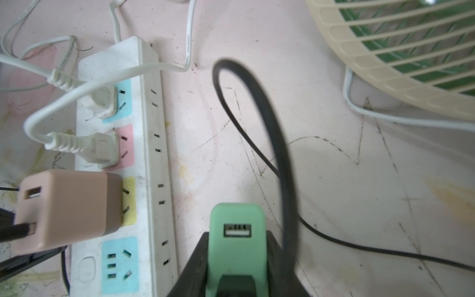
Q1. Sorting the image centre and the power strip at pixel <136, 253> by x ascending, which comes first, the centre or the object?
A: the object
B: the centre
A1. A

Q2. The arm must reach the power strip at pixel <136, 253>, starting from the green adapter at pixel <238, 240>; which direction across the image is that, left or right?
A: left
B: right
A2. A

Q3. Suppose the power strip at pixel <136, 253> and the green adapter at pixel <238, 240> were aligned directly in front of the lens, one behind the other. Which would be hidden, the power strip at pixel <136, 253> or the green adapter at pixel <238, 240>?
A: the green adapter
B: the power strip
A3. B

